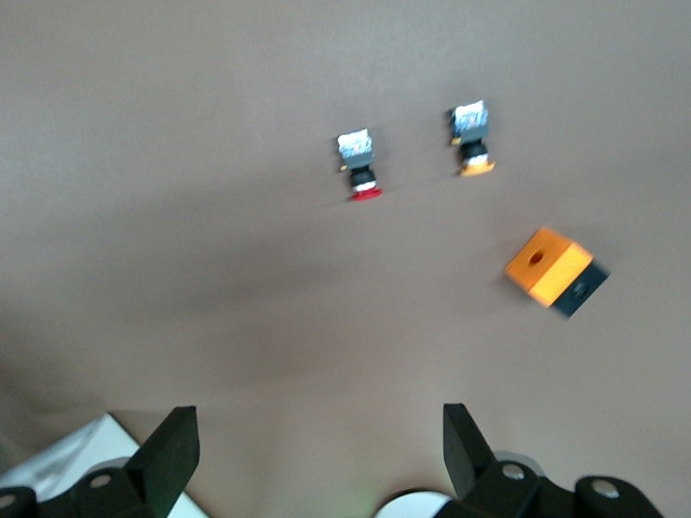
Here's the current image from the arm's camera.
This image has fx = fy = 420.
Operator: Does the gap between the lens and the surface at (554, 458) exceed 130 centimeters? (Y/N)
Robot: N
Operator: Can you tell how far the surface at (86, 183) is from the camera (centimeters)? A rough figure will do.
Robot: 49 centimeters or so.
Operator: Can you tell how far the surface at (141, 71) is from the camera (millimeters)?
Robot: Approximately 451 millimeters.
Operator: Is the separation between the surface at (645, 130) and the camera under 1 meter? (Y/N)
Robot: Y
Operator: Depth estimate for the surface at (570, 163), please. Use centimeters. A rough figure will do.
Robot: The camera is 51 centimeters from the surface at (570, 163).
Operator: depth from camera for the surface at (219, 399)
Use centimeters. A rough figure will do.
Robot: Its depth is about 59 centimeters.
